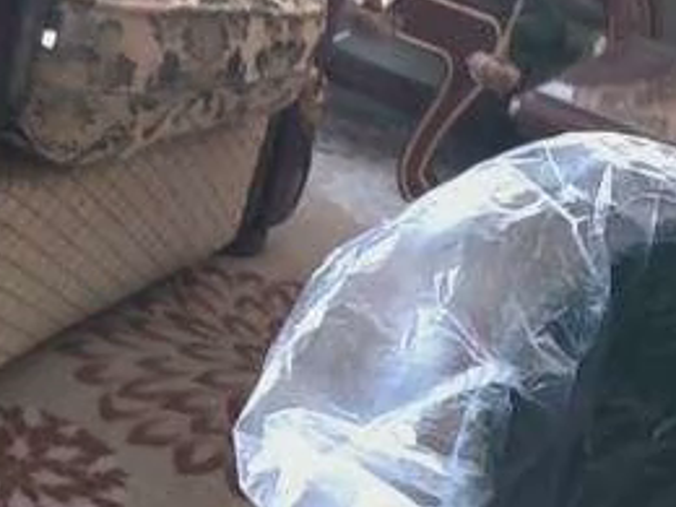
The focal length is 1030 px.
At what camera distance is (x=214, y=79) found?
41.15 inches

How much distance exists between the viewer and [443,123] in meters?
2.071

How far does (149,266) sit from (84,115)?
38.4 centimetres

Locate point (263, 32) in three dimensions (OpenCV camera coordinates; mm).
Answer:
(-78, -235, 1119)

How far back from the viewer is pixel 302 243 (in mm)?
1725

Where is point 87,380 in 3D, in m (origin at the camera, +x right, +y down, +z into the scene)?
(-0.278, 0.143, 1.144)

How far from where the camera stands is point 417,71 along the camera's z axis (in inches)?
108.64

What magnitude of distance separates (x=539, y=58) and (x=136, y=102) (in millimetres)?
1157

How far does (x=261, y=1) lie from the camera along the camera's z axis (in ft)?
3.655

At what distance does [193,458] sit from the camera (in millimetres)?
1069

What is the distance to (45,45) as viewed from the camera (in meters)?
0.852

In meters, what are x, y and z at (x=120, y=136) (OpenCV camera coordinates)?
(-0.198, -0.106, 0.955)

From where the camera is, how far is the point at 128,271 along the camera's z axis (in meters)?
1.217

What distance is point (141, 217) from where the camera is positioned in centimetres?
118.1
